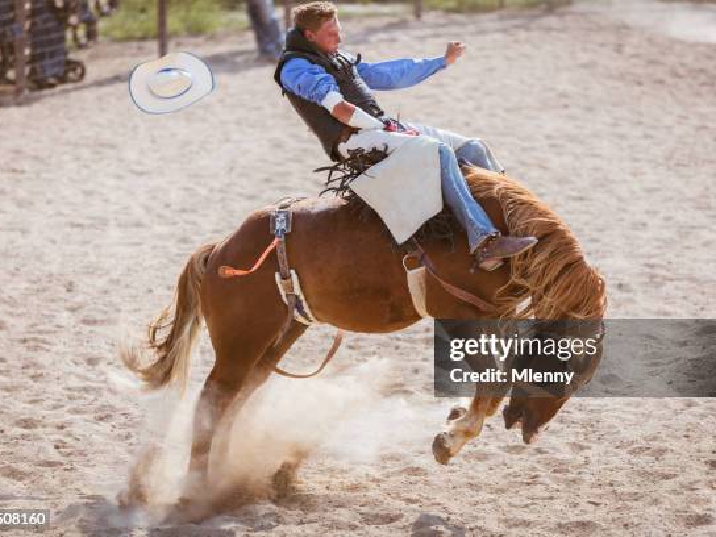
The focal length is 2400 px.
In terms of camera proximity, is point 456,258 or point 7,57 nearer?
point 456,258

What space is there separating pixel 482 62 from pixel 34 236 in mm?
10937

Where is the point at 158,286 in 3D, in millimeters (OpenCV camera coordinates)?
(-1346, 120, 16174)

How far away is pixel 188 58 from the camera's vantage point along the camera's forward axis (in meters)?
11.1

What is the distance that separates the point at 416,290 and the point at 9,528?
6.35 ft

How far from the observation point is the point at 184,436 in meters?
11.6

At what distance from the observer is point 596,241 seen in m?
17.7

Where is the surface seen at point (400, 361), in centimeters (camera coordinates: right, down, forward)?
(25, 54, 1384)

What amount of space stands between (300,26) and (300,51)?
110 millimetres

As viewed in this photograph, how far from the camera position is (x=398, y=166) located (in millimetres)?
10086

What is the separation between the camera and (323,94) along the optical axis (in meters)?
9.92

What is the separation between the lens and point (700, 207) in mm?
19121

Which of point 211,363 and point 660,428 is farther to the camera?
point 211,363

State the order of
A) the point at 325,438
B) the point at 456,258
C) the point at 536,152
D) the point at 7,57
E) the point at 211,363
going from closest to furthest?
the point at 456,258 < the point at 325,438 < the point at 211,363 < the point at 536,152 < the point at 7,57

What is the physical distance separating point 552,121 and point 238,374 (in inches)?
533

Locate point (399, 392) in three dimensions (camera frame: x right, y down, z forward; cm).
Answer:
(23, 68, 1301)

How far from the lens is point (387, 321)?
1043 centimetres

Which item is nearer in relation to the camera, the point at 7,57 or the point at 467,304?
the point at 467,304

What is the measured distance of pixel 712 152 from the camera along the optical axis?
72.5 ft

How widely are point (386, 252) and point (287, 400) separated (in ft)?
6.69

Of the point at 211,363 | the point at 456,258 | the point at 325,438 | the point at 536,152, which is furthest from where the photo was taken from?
the point at 536,152

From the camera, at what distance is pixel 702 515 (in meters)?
9.71

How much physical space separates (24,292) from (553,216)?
21.7 feet
